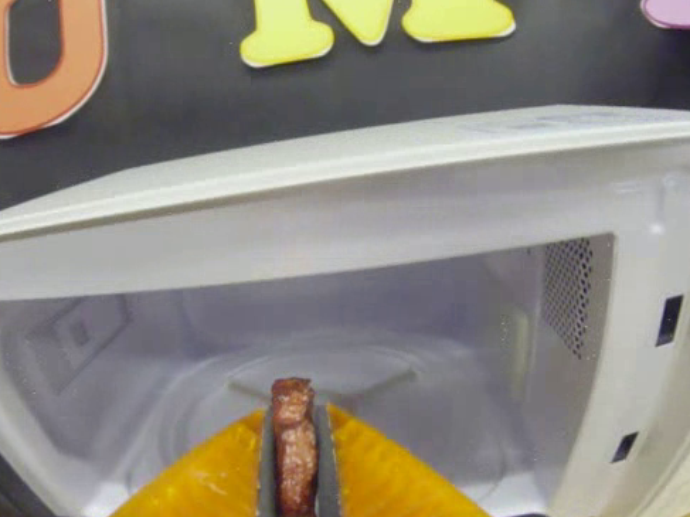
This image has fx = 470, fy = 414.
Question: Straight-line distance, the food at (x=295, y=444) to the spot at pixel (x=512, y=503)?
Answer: 17 cm

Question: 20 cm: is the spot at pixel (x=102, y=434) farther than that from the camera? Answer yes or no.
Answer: Yes

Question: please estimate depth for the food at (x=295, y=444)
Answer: 12 cm

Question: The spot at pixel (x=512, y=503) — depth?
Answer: 21 cm

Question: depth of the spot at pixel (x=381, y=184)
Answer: 13 cm

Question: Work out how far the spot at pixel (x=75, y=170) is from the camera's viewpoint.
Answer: 51 cm

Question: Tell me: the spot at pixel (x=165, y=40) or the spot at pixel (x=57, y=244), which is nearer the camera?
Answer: The spot at pixel (x=57, y=244)

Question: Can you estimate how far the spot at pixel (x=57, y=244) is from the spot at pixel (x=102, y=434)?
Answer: 21 cm

